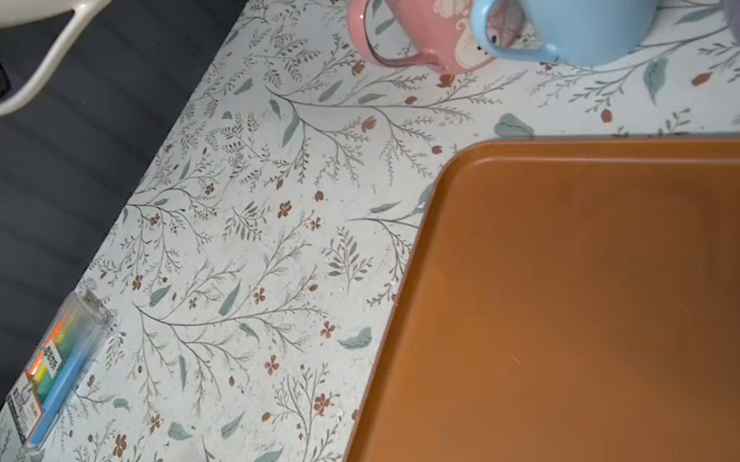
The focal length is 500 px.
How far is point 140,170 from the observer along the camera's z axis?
2.311 ft

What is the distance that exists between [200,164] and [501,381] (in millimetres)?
418

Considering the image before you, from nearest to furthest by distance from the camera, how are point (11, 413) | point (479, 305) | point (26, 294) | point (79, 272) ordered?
point (479, 305) → point (11, 413) → point (26, 294) → point (79, 272)

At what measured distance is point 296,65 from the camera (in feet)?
1.787

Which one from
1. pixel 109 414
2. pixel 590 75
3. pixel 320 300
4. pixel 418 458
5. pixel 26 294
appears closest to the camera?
pixel 418 458

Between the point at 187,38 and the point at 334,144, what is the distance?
405 millimetres

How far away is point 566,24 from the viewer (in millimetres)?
314

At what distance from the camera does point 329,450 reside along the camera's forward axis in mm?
327

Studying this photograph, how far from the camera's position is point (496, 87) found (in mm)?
386

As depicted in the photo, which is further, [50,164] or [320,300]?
[50,164]

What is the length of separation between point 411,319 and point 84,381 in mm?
382

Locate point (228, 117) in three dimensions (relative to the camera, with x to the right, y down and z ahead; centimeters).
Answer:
(-17.3, -12.8, 57.4)

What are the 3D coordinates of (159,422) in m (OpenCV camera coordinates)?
(-0.185, 0.156, 0.418)

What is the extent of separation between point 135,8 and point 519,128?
22.08 inches

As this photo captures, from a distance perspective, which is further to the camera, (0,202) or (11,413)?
(0,202)

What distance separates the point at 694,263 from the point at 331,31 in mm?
405

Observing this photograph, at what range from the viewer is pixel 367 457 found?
0.308 metres

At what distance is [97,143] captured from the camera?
0.650 meters

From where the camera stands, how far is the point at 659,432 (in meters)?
0.244

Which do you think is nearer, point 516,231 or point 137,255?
point 516,231

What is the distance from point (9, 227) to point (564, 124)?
647 millimetres

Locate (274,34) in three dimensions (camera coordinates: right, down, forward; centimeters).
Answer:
(-12.4, -23.0, 60.3)

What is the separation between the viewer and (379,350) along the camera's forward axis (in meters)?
0.324
